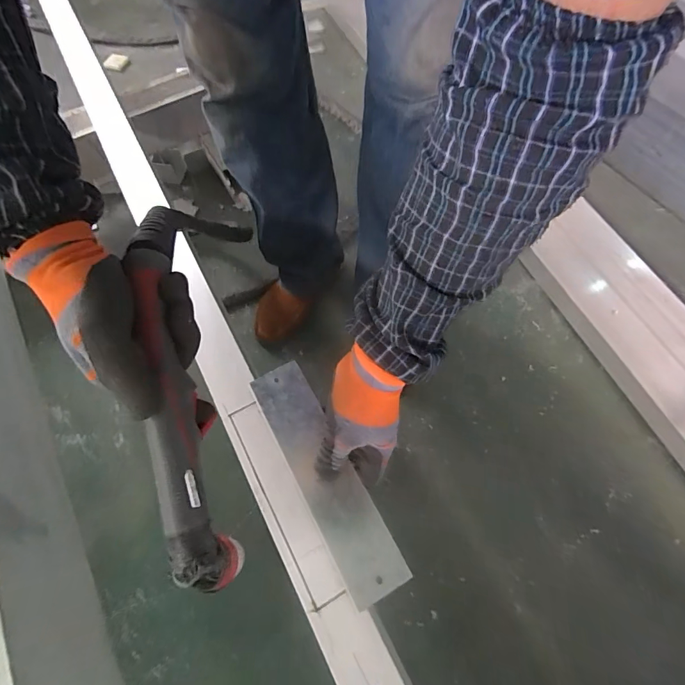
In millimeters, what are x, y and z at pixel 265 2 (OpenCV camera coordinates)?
(-81, -362, 415)

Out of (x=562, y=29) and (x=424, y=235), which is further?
(x=424, y=235)

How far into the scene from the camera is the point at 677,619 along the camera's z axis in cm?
60.1

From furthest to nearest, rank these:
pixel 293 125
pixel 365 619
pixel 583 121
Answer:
pixel 293 125 → pixel 365 619 → pixel 583 121

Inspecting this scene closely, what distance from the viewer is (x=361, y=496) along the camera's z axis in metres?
0.392

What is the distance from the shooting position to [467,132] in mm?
239

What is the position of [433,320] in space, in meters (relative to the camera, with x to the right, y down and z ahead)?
(0.073, -0.018, 0.311)

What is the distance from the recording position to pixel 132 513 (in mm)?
672

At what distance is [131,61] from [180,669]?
5.310 feet

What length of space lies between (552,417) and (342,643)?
23.21 inches

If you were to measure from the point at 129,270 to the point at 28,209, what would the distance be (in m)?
0.072

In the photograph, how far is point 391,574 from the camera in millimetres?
357

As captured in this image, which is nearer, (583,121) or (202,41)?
(583,121)

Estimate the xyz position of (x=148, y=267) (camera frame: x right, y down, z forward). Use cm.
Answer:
(-15.6, -6.0, 31.3)

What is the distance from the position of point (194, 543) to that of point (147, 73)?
1570 mm

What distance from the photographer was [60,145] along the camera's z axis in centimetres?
28.8

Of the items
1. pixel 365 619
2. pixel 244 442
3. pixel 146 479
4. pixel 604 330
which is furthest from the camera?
pixel 604 330

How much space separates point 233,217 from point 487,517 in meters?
0.864

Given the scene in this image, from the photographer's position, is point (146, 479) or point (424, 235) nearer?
point (424, 235)

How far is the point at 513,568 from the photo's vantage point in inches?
25.64

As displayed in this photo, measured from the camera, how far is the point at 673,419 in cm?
72.2

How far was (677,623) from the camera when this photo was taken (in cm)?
59.8

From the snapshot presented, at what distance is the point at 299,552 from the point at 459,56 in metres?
0.410
